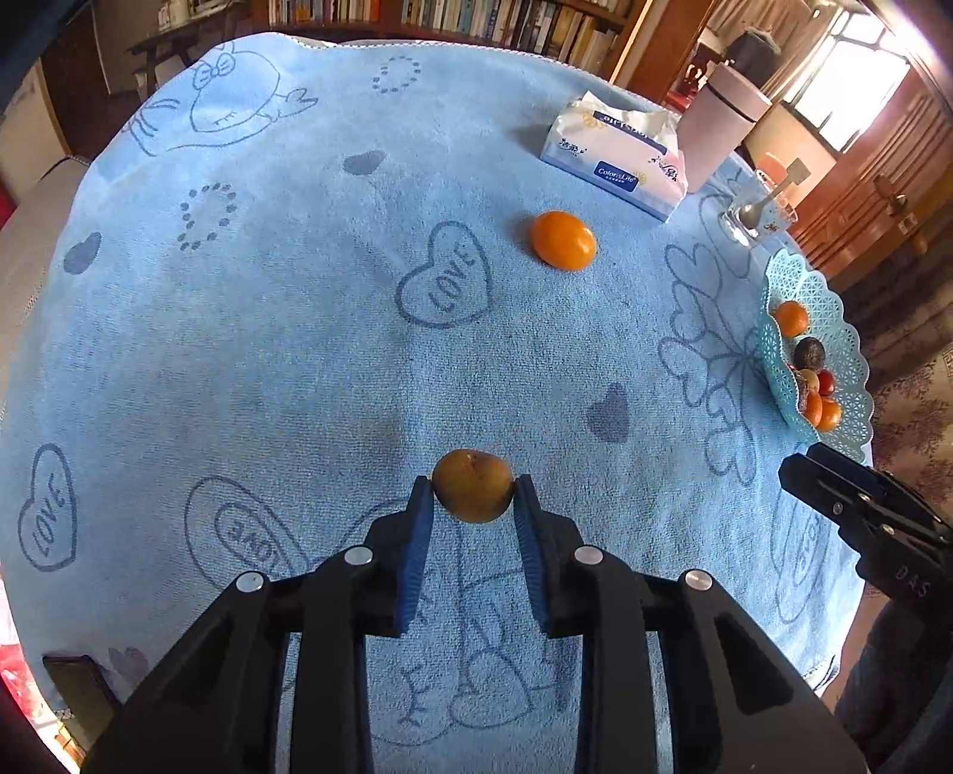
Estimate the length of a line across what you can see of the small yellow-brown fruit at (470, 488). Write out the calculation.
True span ~ 2.5 cm
Opposite edges: (460, 519), (483, 451)
Apparent span = sqrt((483 - 460)**2 + (519 - 451)**2) = 72 px
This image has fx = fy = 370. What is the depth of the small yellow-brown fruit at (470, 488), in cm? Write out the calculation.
Distance = focal length * true span / apparent span = 370 * 2.5 / 72 = 12.8 cm
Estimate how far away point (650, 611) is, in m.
0.06
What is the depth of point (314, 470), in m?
0.17
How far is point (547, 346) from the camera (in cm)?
21.2
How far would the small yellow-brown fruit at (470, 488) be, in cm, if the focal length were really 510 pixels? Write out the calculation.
Distance = focal length * true span / apparent span = 510 * 2.5 / 72 = 17.7 cm
